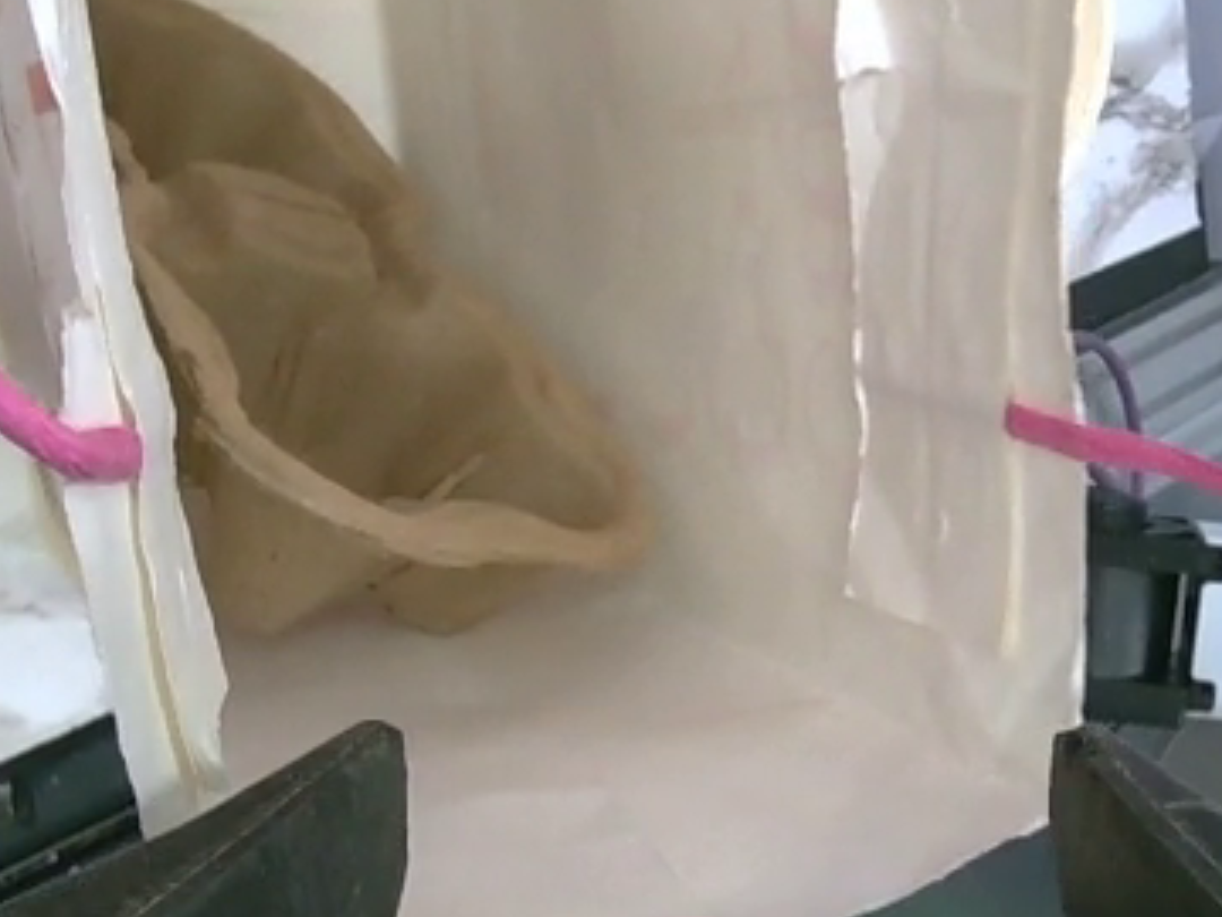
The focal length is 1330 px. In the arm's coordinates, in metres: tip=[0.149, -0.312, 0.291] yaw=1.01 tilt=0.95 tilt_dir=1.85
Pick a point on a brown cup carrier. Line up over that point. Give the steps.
Brown cup carrier: at (388, 450)
Spot straight below the gripper: (47, 489)
Offset right in the image ≈ 0.054 m
Offset up in the image ≈ 0.014 m
Image right, in the arm's axes = (cos(yaw), sin(yaw)) = (cos(1.01), sin(1.01)) = (0.532, 0.847)
Image up, in the arm's axes = (-sin(yaw), cos(yaw)) = (-0.847, 0.532)
Move = offset right * image right + offset up * image up = 0.054 * (0.532, 0.847) + 0.014 * (-0.847, 0.532) = (0.017, 0.053) m
Goal = tip + move = (0.149, -0.312) + (0.017, 0.053) = (0.166, -0.259) m
Distance to move = sqrt(0.017^2 + 0.053^2) = 0.056 m
Already lined up (within 0.02 m)? 0.056 >= 0.02, so no
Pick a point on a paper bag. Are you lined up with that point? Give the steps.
Paper bag: at (704, 35)
Spot straight below the gripper: (47, 489)
Offset right in the image ≈ 0.089 m
Offset up in the image ≈ 0.101 m
Image right, in the arm's axes = (cos(yaw), sin(yaw)) = (cos(1.01), sin(1.01)) = (0.532, 0.847)
Image up, in the arm's axes = (-sin(yaw), cos(yaw)) = (-0.847, 0.532)
Move = offset right * image right + offset up * image up = 0.089 * (0.532, 0.847) + 0.101 * (-0.847, 0.532) = (-0.038, 0.129) m
Goal = tip + move = (0.149, -0.312) + (-0.038, 0.129) = (0.111, -0.183) m
Distance to move = sqrt((-0.038)^2 + 0.129^2) = 0.134 m
Lined up (within 0.02 m)? 0.134 >= 0.02, so no
